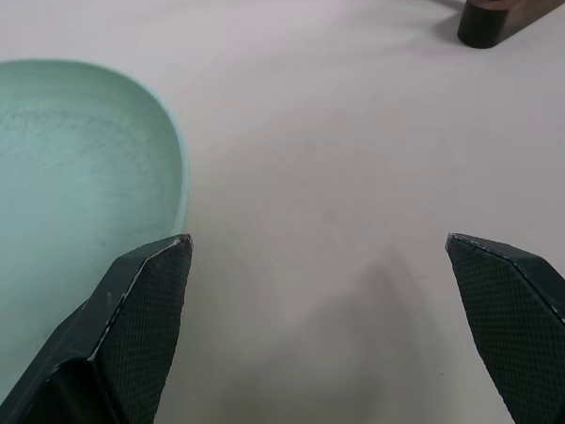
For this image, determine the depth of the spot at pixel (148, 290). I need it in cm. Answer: Maybe 7.3 cm.
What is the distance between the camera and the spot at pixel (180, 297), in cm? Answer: About 8.9 cm from the camera.
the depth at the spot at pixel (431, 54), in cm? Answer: Roughly 20.5 cm.
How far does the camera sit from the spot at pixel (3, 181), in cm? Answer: It's about 16.4 cm away.
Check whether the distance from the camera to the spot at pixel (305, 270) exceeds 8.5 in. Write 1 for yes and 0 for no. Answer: 0
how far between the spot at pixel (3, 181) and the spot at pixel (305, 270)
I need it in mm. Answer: Around 140 mm, point to point.
